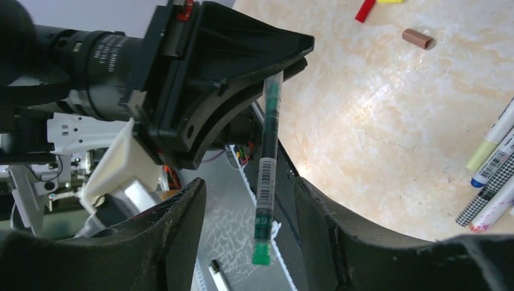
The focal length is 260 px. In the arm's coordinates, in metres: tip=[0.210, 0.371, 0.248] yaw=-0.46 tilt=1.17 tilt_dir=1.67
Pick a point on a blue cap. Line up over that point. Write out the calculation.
Blue cap: at (475, 183)
Where the gripper would land: (414, 169)
Gap right in the image: about 0.058 m
Gap up in the image: about -0.011 m
Image right, in the arm's axes = (cos(yaw), sin(yaw)) = (cos(-0.46), sin(-0.46)) = (0.896, -0.444)
Image up, in the arm's axes = (-sin(yaw), cos(yaw)) = (0.444, 0.896)
Move = gap right * image right + gap up * image up = 0.058 * (0.896, -0.444) + (-0.011) * (0.444, 0.896) = (0.047, -0.036) m
Target = tip + move = (0.210, 0.371) + (0.047, -0.036) = (0.257, 0.335) m
Length of the move = sqrt(0.047^2 + (-0.036)^2) = 0.059 m
Lined up already (within 0.02 m)? 0.059 >= 0.02, so no
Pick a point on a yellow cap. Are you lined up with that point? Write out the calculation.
Yellow cap: at (484, 151)
Where the gripper would land: (414, 169)
Gap right in the image: about 0.065 m
Gap up in the image: about 0.020 m
Image right, in the arm's axes = (cos(yaw), sin(yaw)) = (cos(-0.46), sin(-0.46)) = (0.896, -0.444)
Image up, in the arm's axes = (-sin(yaw), cos(yaw)) = (0.444, 0.896)
Move = gap right * image right + gap up * image up = 0.065 * (0.896, -0.444) + 0.020 * (0.444, 0.896) = (0.067, -0.011) m
Target = tip + move = (0.210, 0.371) + (0.067, -0.011) = (0.277, 0.360) m
Length of the move = sqrt(0.067^2 + (-0.011)^2) = 0.068 m
Lined up (within 0.02 m)? 0.068 >= 0.02, so no
